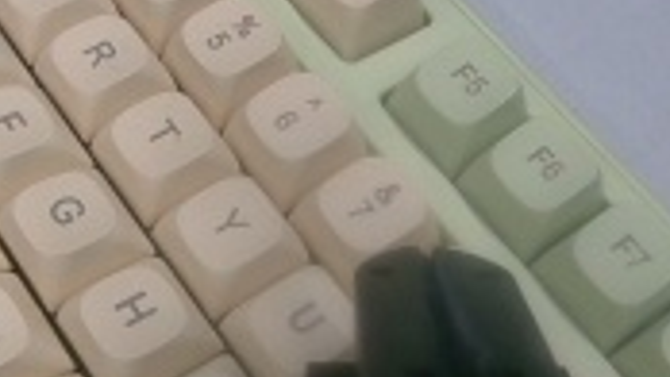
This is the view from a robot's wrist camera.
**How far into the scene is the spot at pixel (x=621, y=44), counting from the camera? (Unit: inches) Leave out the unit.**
8

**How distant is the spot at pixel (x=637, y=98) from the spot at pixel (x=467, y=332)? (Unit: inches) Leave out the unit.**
5

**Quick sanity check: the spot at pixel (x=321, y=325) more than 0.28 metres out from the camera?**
no

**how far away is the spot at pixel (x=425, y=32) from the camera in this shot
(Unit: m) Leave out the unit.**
0.16

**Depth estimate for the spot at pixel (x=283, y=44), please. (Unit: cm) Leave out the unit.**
14

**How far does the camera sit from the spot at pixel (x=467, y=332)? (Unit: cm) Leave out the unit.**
8

